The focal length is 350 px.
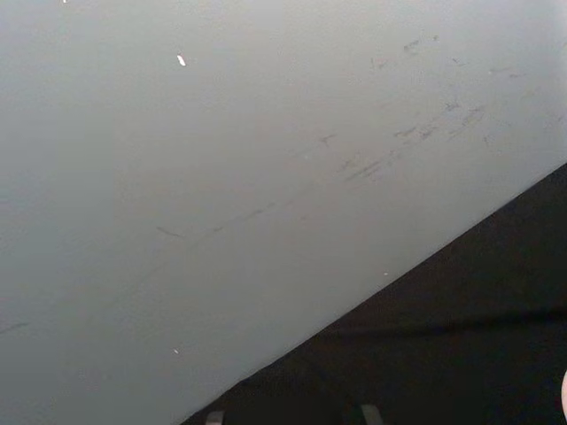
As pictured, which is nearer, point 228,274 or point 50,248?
point 50,248

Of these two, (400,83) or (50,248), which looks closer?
(50,248)

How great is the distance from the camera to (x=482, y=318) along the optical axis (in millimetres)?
314

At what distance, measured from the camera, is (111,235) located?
0.332 m

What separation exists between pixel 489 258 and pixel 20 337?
0.470 metres

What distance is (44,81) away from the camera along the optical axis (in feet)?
0.985

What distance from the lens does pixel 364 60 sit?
402mm

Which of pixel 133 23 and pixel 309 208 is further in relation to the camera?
pixel 309 208

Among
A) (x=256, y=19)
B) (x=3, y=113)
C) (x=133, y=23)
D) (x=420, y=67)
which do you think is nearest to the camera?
(x=3, y=113)

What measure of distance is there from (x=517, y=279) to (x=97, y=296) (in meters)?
0.409

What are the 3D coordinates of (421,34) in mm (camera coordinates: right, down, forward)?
(167, -212, 424)

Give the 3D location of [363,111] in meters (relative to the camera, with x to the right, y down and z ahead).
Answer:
(0.092, -0.113, 0.409)

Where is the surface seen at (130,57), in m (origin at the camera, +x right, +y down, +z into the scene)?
(-0.143, -0.139, 0.321)

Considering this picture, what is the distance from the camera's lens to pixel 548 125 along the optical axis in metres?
0.519

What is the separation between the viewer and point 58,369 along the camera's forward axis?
32.9 cm

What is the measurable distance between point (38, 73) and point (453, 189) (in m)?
0.480

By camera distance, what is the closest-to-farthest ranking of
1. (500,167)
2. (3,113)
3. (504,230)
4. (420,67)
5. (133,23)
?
(3,113) → (133,23) → (504,230) → (420,67) → (500,167)

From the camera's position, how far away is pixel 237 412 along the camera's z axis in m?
0.344

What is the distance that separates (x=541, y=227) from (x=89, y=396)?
506 millimetres

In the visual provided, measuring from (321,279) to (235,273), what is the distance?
0.343ft

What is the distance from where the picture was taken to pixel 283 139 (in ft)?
1.247

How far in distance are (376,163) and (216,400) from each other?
0.325 metres

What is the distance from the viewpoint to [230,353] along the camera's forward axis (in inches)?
15.20
